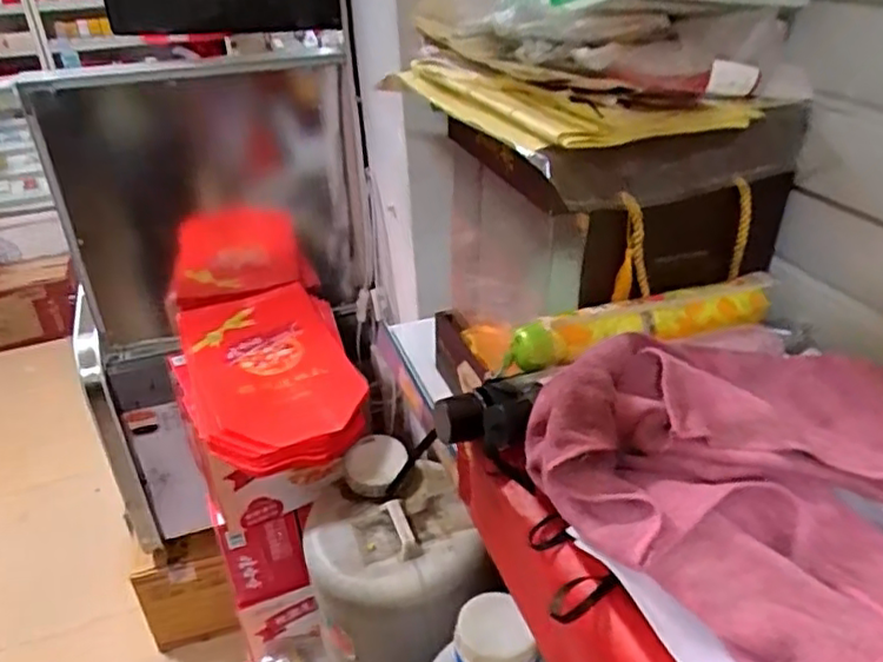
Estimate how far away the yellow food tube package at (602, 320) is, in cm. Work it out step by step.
Opposite edges: (474, 353), (769, 297)
Real size ≈ 25.6 cm
Size in pixels = √((769 − 474)² + (353 − 297)²) = 300 px
Focal length ≈ 700 px
Distance from the camera = focal length × real size ÷ size in pixels = 700 × 25.6 ÷ 300 = 59.7 cm
